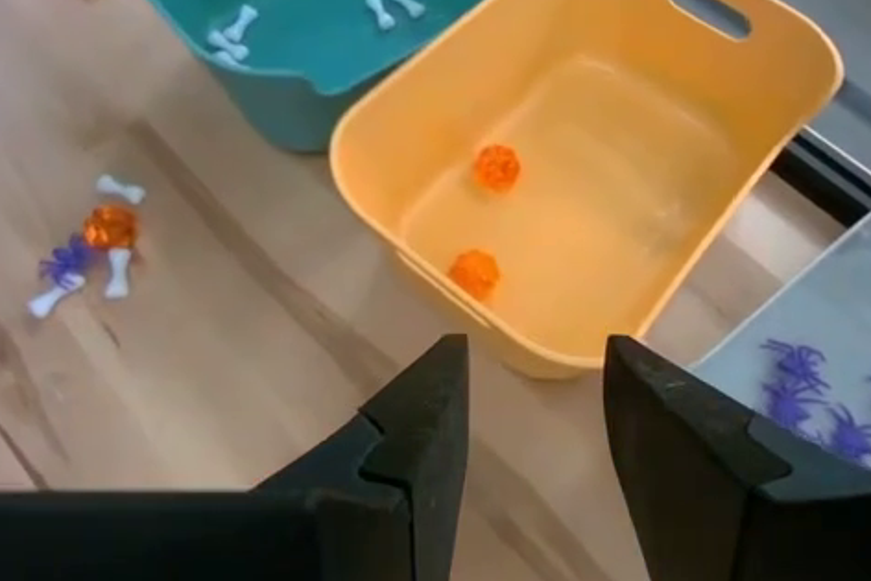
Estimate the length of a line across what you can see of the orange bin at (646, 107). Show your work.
Actual size ~ 15.6 cm
Edge pixels: (456, 24), (713, 237)
Apparent size = sqrt((713 - 456)**2 + (237 - 24)**2) = 334 px
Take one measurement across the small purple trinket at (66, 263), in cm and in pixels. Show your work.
Actual size ~ 2.3 cm
Edge pixels: (48, 280), (87, 246)
Apparent size = sqrt((87 - 48)**2 + (280 - 246)**2) = 52 px
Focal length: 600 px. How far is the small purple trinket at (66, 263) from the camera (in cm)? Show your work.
Distance = focal length * actual size / apparent size = 600 * 2.3 / 52 = 26.5 cm
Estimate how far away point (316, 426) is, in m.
0.259
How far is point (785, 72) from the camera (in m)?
0.280
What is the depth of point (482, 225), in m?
0.300
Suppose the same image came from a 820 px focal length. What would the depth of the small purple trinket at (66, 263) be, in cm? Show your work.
Distance = focal length * actual size / apparent size = 820 * 2.3 / 52 = 36.3 cm
